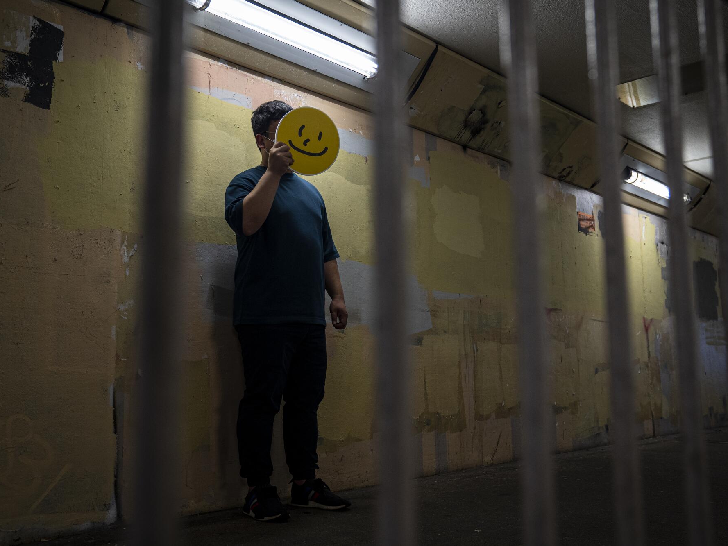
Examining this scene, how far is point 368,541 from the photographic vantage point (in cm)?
149

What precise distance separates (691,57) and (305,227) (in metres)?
2.12

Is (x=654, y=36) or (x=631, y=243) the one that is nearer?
(x=654, y=36)

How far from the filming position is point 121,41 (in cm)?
183

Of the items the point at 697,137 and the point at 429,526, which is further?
the point at 697,137

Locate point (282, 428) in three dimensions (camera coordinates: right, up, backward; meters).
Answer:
(-0.29, -0.56, -2.03)

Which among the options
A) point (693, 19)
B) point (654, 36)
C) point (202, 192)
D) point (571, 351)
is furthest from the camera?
point (571, 351)

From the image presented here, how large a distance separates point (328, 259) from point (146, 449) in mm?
1760

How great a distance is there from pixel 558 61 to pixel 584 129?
81 cm

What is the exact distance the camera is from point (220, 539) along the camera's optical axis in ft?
5.04

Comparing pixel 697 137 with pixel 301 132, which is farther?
pixel 697 137

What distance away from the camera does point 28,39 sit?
1.63 m

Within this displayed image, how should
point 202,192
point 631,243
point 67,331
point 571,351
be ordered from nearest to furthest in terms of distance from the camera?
point 67,331 → point 202,192 → point 571,351 → point 631,243

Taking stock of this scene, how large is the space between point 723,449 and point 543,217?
5.74ft

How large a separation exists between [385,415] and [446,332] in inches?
90.1

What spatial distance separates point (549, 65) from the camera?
273 centimetres

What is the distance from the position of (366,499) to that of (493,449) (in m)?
1.05

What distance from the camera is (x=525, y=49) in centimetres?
61

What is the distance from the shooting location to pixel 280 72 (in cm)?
220

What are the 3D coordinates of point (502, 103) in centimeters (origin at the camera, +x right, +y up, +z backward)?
(72, 89, -292)

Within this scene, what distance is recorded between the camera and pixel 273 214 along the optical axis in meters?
1.91

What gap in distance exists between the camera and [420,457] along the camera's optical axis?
250 cm

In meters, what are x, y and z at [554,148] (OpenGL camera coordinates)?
(1.14, 0.75, -3.33)
